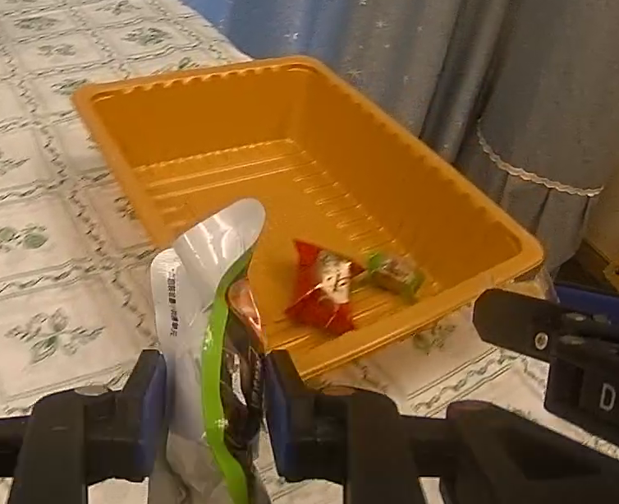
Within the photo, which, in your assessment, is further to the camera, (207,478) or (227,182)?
(227,182)

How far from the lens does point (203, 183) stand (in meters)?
0.454

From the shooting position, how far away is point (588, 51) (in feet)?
3.745

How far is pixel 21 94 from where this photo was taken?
49.4cm

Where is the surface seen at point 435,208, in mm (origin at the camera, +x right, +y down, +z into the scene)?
(87, -29, 418)

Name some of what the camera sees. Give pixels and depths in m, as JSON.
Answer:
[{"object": "orange tray", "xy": [398, 329], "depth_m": 0.300}, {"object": "held snack pouch", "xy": [209, 321], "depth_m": 0.141}]

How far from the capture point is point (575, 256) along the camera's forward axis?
65.47 inches

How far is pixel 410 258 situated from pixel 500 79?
1061mm

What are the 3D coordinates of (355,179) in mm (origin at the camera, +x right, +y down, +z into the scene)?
(36, -56, 474)

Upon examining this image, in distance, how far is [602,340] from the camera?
0.471ft

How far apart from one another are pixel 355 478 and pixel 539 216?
4.796 feet

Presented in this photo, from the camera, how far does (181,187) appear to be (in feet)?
1.467

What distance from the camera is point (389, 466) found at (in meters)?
0.081

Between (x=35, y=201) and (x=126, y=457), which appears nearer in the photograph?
(x=126, y=457)

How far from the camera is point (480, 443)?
88 millimetres

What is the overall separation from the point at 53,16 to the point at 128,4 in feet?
0.311

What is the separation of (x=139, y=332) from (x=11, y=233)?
0.119 metres

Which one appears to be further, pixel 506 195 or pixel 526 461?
pixel 506 195
